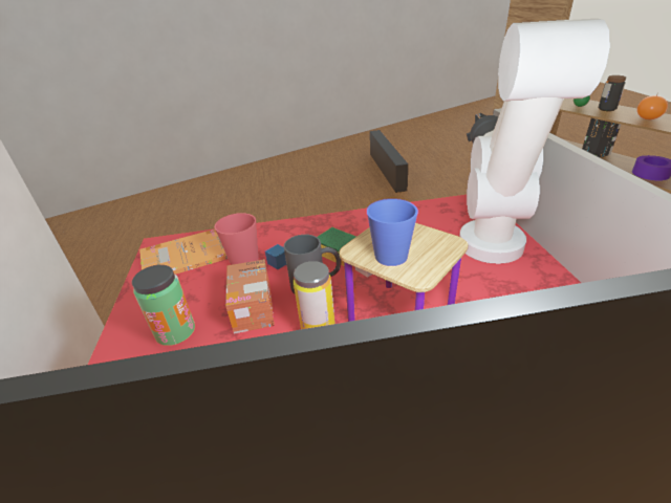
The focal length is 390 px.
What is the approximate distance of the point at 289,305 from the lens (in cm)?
76.7

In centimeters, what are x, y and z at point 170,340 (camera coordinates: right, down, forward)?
(-28.7, 15.4, 68.6)

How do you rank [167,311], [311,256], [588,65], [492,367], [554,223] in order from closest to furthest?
[492,367] < [588,65] < [167,311] < [311,256] < [554,223]

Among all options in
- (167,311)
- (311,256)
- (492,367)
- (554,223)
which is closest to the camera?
(492,367)

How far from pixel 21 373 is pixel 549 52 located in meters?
1.096

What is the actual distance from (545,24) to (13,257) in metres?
1.057

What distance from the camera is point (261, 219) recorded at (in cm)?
283.8

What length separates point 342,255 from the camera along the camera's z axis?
0.626m

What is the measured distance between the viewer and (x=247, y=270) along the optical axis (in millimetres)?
753

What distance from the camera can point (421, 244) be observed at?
63.6 cm

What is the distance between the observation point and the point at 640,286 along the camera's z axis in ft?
0.920

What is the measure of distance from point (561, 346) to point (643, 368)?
0.325 ft

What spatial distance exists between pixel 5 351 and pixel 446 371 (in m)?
0.879

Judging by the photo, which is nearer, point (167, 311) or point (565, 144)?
point (167, 311)

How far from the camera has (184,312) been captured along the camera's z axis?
68.3cm

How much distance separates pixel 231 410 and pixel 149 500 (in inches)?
5.04

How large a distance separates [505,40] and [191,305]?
2.352 feet

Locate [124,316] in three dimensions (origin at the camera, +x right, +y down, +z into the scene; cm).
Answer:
(-41.2, 12.8, 77.0)

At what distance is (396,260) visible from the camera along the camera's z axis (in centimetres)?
58.6

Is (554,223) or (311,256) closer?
(311,256)

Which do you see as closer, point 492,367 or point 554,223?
point 492,367

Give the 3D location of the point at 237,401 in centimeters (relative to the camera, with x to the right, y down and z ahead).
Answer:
(-6.6, 10.2, 26.7)

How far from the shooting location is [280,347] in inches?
10.04
